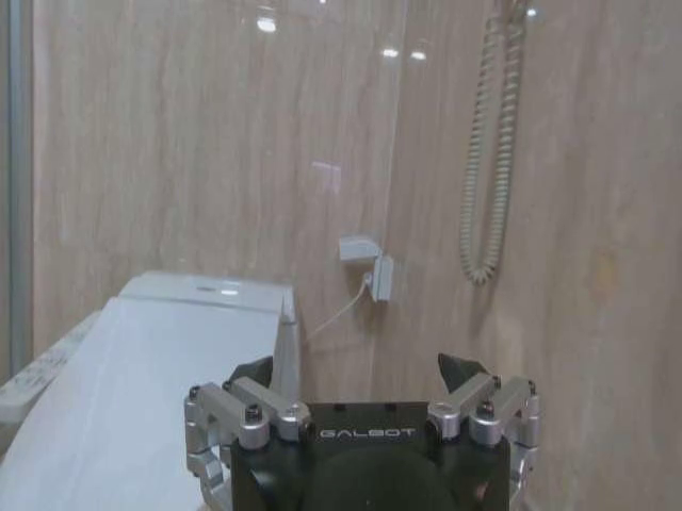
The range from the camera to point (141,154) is 1007 mm.
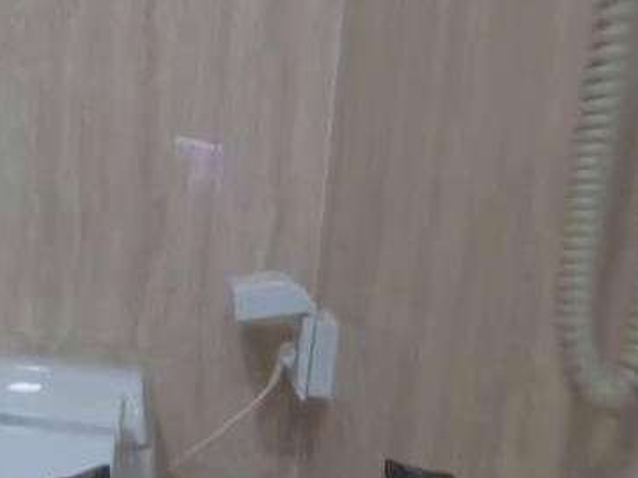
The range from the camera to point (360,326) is 732 mm.
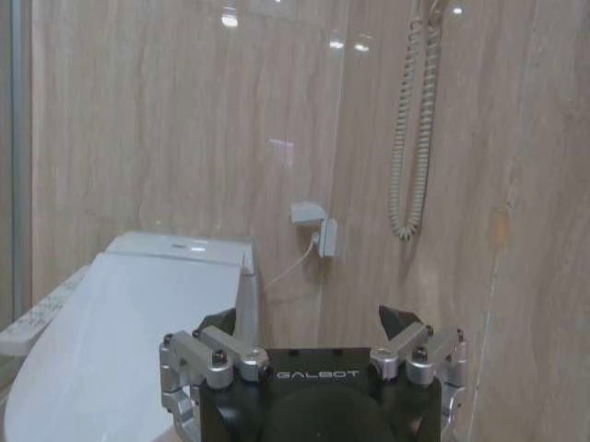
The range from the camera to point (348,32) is 1040 mm.
